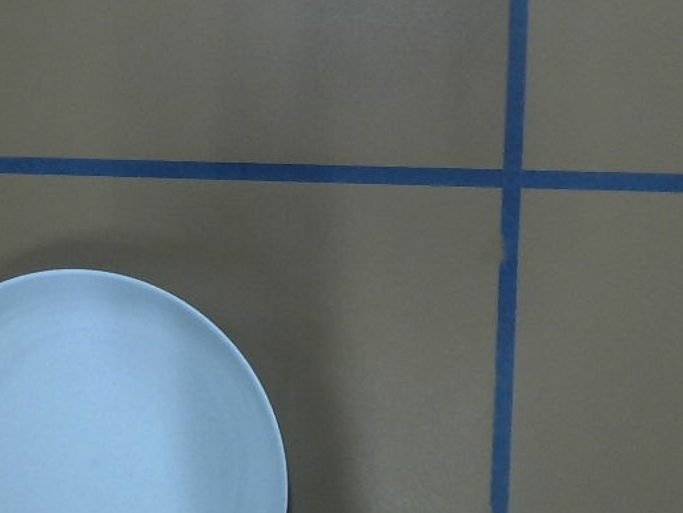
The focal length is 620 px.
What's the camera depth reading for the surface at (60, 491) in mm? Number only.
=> 352
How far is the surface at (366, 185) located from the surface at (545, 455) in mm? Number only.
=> 177
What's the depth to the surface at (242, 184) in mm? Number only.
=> 345
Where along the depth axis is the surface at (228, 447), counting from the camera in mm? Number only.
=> 343
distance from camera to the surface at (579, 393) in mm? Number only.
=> 344
